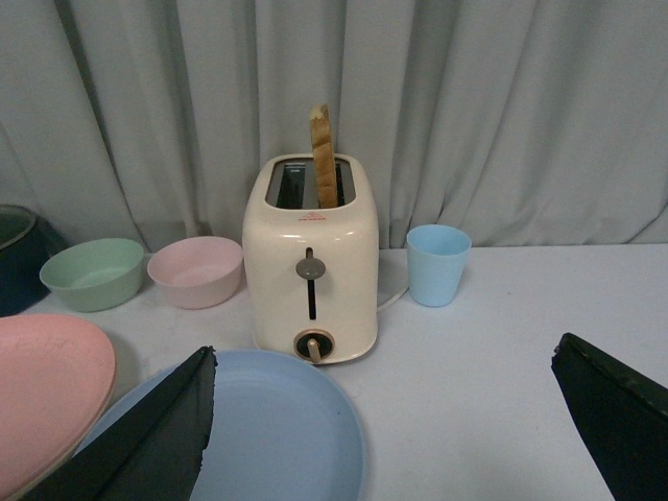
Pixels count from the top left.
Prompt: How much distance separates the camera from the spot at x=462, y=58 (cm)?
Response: 46.7 cm.

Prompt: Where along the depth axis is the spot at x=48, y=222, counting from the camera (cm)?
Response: 57.8 cm.

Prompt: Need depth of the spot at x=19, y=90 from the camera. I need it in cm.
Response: 46.7 cm.

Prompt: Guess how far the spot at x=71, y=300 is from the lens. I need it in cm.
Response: 49.7 cm.

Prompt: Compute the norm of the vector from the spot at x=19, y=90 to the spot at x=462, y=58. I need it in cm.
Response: 50.4 cm.

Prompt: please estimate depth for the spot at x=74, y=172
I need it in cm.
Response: 53.1 cm.

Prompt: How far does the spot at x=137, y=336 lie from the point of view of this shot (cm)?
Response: 48.1 cm.

